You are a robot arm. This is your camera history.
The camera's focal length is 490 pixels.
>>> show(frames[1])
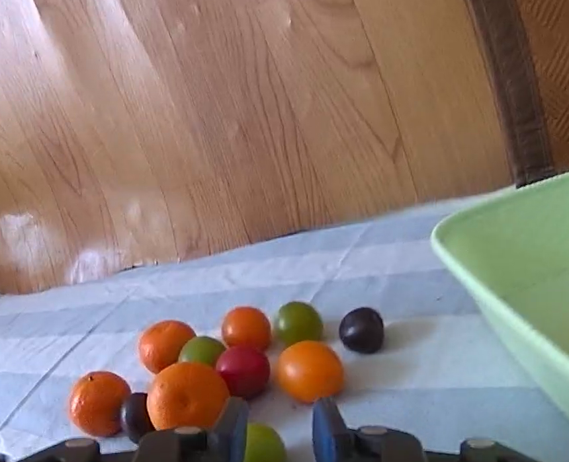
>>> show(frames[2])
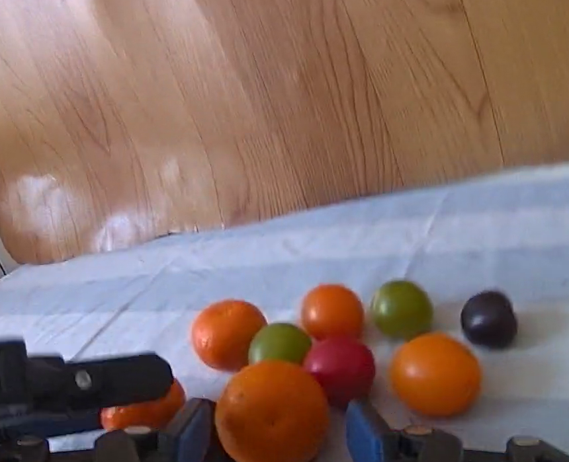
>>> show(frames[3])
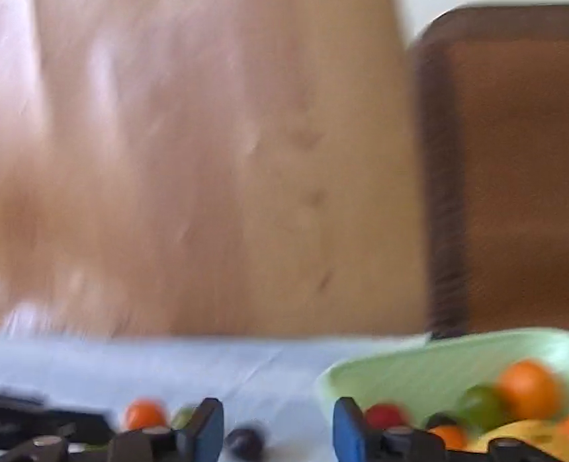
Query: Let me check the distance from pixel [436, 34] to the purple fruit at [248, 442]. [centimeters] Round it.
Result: Around 34 cm.
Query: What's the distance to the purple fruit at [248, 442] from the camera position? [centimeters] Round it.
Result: Around 26 cm.
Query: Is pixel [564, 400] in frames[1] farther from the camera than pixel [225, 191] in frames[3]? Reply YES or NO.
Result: NO.
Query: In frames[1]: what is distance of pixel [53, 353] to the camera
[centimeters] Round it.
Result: Around 40 cm.
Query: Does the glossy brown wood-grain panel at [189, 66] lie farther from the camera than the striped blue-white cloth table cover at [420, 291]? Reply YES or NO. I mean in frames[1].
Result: YES.
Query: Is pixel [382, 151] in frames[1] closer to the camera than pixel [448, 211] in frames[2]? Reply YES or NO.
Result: NO.
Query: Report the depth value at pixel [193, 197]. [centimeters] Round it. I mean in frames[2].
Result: Around 50 cm.
